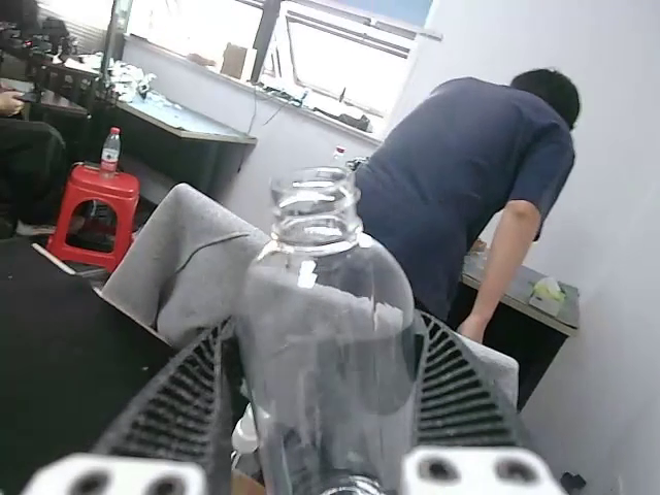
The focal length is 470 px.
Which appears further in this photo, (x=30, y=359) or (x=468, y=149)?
(x=468, y=149)

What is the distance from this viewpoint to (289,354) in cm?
11.7

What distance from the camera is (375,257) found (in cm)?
11.9

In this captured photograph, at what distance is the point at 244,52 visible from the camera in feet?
8.658

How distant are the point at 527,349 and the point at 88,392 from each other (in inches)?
85.59

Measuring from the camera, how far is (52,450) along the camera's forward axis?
1.438 ft

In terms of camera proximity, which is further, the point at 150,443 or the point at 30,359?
the point at 30,359

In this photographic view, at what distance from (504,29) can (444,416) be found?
264.2cm

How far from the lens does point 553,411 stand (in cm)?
238.0

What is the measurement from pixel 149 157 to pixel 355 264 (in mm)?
2238

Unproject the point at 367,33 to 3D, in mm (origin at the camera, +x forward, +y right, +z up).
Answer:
(2529, 234, 1129)

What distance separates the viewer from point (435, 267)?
3.272 feet

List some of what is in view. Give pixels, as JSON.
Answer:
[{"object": "clear bottle", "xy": [315, 299]}]

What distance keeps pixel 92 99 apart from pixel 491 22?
1.901m

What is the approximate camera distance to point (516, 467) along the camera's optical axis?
7.8 centimetres

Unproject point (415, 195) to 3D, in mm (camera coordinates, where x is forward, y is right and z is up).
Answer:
(987, 192, 100)

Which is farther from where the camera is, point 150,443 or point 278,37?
point 278,37

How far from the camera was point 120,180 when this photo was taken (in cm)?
144.2
